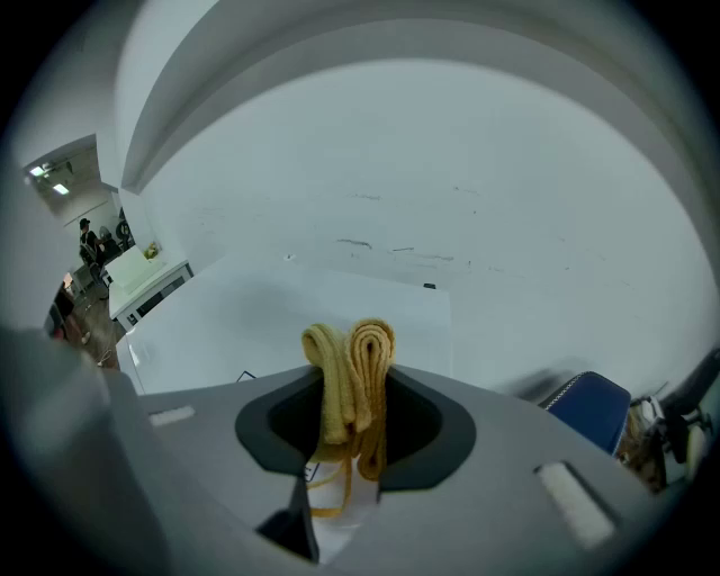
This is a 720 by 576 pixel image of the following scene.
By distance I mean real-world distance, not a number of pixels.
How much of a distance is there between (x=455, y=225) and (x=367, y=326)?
0.278 meters

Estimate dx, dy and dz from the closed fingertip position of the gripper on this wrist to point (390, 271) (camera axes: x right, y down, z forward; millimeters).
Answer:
(75, -80, 260)

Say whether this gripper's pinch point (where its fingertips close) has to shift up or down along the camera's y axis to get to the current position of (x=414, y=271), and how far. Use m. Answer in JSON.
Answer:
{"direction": "up", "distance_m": 0.079}

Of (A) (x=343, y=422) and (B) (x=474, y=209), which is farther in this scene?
(B) (x=474, y=209)

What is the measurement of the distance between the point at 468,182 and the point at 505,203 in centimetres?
7.3

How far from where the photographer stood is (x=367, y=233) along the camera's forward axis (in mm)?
339

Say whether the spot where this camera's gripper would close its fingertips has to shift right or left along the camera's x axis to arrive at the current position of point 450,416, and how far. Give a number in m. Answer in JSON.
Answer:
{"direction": "right", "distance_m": 0.039}

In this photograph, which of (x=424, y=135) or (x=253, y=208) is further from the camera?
(x=253, y=208)

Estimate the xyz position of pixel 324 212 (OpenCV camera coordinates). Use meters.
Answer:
(-0.075, -0.155, 0.345)

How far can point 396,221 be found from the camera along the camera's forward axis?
0.305 m

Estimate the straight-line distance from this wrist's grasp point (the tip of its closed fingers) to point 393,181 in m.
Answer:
0.291

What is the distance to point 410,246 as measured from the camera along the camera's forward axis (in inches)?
12.66

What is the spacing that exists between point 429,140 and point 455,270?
240 mm

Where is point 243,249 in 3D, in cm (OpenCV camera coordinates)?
(-39.4, -11.9, 50.7)

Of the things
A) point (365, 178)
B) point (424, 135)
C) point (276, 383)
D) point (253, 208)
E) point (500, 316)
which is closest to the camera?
point (276, 383)

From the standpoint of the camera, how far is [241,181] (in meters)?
0.369

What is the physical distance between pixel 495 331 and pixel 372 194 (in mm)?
423

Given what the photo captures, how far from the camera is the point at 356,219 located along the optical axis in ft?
1.086

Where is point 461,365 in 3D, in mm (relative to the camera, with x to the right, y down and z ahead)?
(311, 247, 443)

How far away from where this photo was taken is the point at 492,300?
312 mm

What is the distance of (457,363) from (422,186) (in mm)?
490

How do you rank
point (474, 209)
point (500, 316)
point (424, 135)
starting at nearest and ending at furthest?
1. point (424, 135)
2. point (474, 209)
3. point (500, 316)

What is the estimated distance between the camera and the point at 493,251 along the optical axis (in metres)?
0.265

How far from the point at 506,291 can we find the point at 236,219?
0.744 metres

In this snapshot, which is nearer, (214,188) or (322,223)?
(322,223)

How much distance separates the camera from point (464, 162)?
0.212 metres

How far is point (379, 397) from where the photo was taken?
0.080 m
